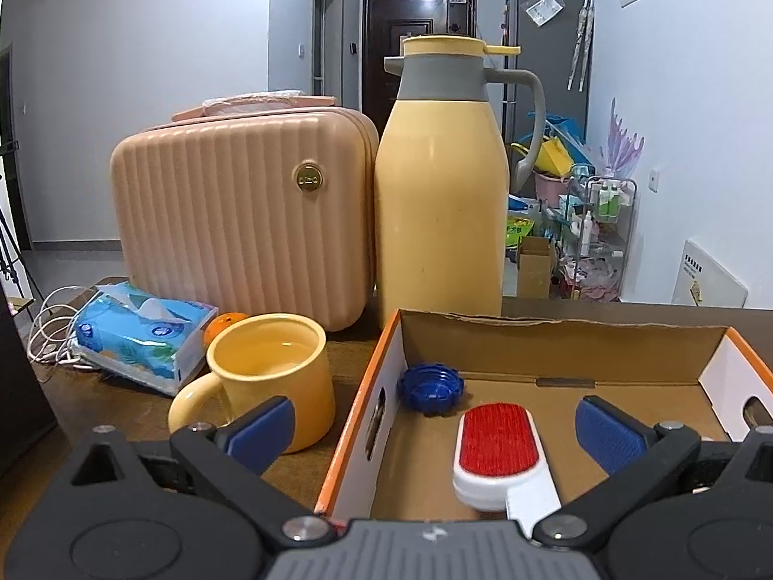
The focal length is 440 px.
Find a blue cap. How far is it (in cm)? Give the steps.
Pixel: (430, 388)
Endpoints: (402, 375), (458, 400)
Size in pixels = sqrt((458 - 402)**2 + (400 - 375)**2) = 61 px
Real size ~ 5.4 cm
Distance = focal length * real size / size in pixels = 440 * 5.4 / 61 = 39.0 cm
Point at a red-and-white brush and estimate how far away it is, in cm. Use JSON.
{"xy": [502, 471], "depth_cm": 22.7}
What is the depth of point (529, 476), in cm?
22.1
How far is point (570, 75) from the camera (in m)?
2.59
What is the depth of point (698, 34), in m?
1.16
